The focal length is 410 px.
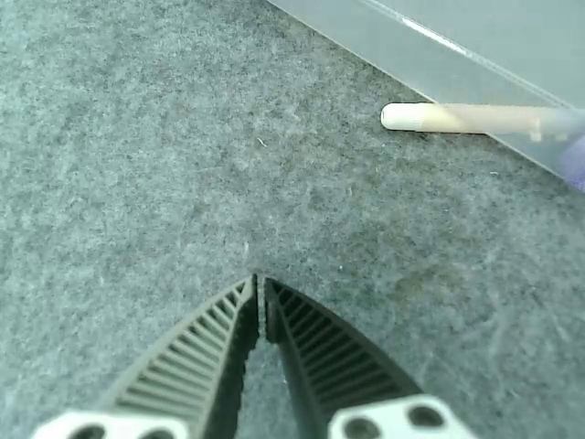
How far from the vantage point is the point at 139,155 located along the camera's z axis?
0.167 meters

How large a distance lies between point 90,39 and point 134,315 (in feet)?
0.389

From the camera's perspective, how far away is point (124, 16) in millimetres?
182

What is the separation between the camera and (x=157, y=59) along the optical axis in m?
0.177

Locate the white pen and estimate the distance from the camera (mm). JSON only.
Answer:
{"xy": [457, 119], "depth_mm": 164}

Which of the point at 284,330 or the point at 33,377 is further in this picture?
the point at 33,377

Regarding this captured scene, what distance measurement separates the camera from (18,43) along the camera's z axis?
17.9 centimetres

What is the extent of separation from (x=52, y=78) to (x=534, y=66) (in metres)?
0.200

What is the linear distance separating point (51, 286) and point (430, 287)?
0.459ft

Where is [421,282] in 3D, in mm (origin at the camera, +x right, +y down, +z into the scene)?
(50, 25, 154)

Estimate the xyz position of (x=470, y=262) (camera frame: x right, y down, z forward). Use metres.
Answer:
(0.069, 0.017, 0.155)

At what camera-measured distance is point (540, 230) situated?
158 millimetres

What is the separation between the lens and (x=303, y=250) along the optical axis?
157mm

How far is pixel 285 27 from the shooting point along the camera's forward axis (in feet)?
0.588

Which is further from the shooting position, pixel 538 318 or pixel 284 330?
pixel 538 318

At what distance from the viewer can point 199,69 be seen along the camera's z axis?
176 mm

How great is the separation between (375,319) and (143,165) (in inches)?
4.21
